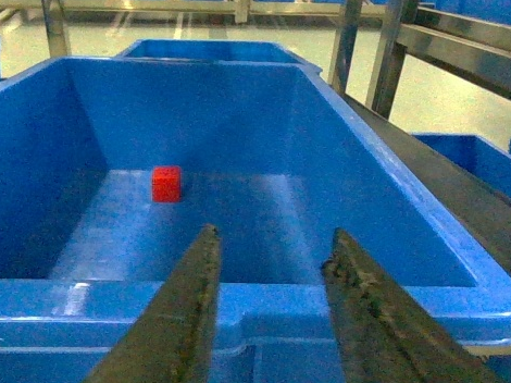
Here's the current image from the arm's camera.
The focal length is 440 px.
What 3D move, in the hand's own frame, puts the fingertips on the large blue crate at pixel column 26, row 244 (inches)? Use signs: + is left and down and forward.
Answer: [9.2, 10.3, 10.6]
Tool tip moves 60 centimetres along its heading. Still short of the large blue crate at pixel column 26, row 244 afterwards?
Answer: no
